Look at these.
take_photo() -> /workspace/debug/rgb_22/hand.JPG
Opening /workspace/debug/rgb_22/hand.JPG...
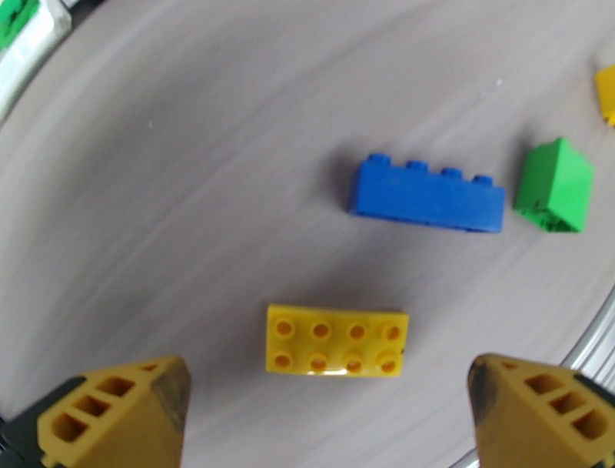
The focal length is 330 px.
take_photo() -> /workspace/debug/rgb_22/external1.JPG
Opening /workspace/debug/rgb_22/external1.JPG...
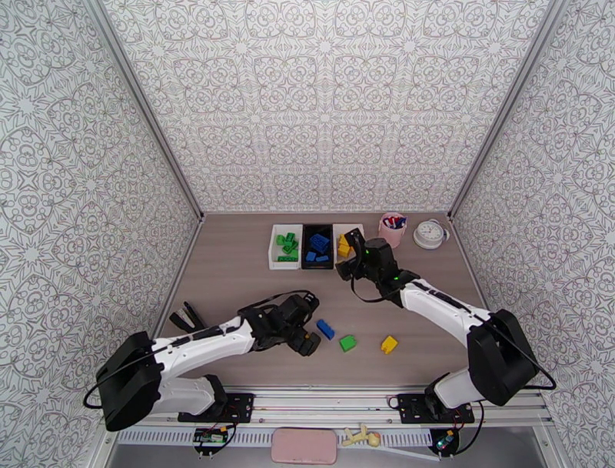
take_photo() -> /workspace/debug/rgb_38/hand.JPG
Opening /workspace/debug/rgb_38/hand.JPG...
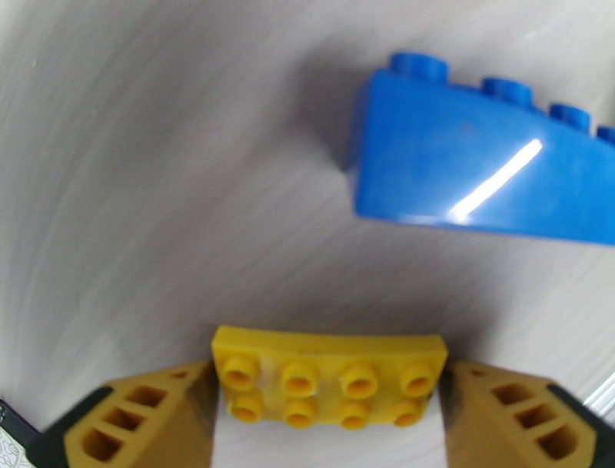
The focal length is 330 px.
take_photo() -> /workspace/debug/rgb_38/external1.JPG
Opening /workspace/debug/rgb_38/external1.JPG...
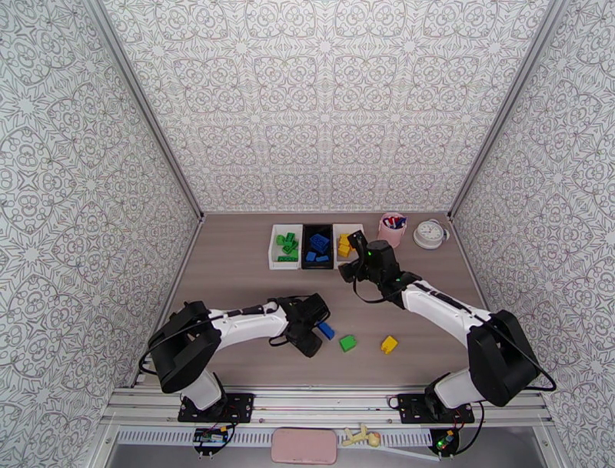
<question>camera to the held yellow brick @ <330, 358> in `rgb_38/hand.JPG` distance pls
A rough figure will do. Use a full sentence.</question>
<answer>The camera is separated from the held yellow brick @ <330, 358> in `rgb_38/hand.JPG` by 3 inches.</answer>
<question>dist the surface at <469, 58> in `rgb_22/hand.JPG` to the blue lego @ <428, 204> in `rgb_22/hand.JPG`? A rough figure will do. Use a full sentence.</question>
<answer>The surface at <469, 58> in `rgb_22/hand.JPG` and the blue lego @ <428, 204> in `rgb_22/hand.JPG` sit about 4 inches from each other.</answer>
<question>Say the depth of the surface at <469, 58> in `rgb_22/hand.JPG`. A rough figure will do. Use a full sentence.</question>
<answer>The surface at <469, 58> in `rgb_22/hand.JPG` is at a depth of 6 inches.</answer>
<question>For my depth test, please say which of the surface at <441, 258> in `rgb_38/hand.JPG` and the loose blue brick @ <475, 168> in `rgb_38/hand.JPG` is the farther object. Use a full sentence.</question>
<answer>Between the surface at <441, 258> in `rgb_38/hand.JPG` and the loose blue brick @ <475, 168> in `rgb_38/hand.JPG`, the one lying at greater depth is the surface at <441, 258> in `rgb_38/hand.JPG`.</answer>
